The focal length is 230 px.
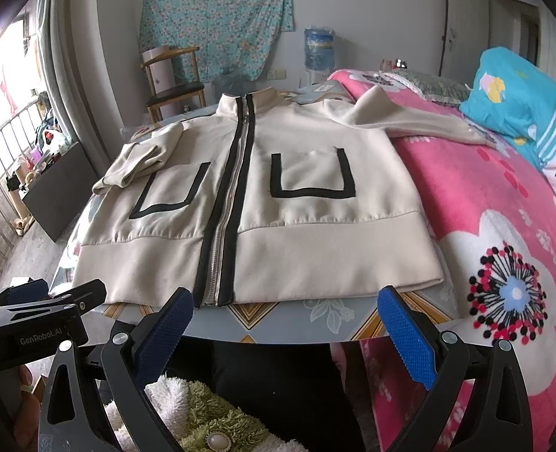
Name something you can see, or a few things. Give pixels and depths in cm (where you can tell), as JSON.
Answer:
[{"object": "pink floral blanket", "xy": [503, 214]}, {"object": "cream zip jacket", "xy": [280, 205], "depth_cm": 27.6}, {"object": "blue pillow", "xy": [509, 94]}, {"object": "patterned table", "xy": [317, 313], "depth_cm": 19.2}]

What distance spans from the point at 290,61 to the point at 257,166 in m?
1.85

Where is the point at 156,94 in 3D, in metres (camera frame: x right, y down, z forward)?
(-0.891, -0.954, 1.284)

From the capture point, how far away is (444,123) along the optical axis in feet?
1.31

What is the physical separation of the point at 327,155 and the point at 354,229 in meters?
0.15

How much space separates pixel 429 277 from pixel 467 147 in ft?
1.25

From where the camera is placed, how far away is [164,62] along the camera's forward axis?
1.33 meters

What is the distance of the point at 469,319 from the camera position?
0.15 meters

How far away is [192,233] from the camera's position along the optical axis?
25.3 cm

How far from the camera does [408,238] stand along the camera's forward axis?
0.21 metres

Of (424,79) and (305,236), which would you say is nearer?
(305,236)

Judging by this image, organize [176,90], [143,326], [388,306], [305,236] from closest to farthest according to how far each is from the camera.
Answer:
[143,326], [388,306], [305,236], [176,90]

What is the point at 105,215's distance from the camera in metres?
0.30

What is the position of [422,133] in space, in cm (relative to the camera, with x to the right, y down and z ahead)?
(28.6, -18.5, 35.8)

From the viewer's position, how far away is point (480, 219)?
7.94 inches

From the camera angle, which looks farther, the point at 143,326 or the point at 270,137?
the point at 270,137

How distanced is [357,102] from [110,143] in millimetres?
1889

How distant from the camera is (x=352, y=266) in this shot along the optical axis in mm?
212
